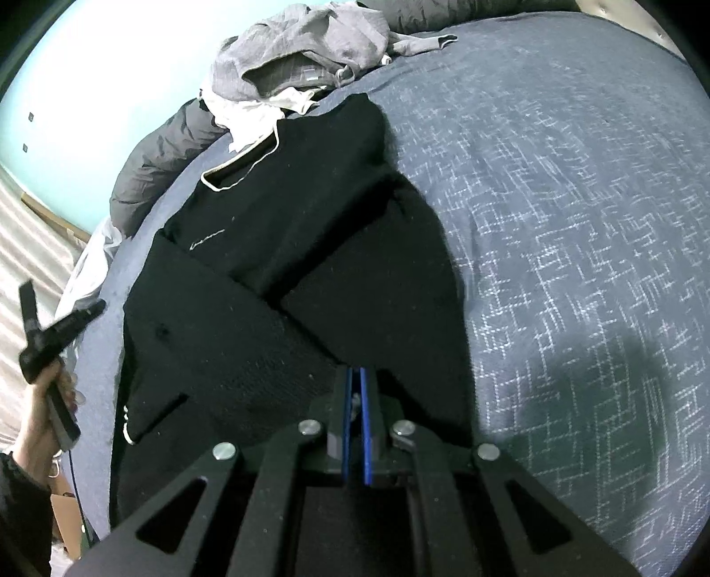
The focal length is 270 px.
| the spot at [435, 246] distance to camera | 14.3 centimeters. |
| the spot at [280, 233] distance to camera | 20.8 centimeters. |
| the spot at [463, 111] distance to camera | 18.6 centimeters. |
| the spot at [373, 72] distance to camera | 34.8 centimeters. |
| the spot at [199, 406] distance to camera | 17.6 centimeters. |
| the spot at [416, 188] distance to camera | 16.9 centimeters. |
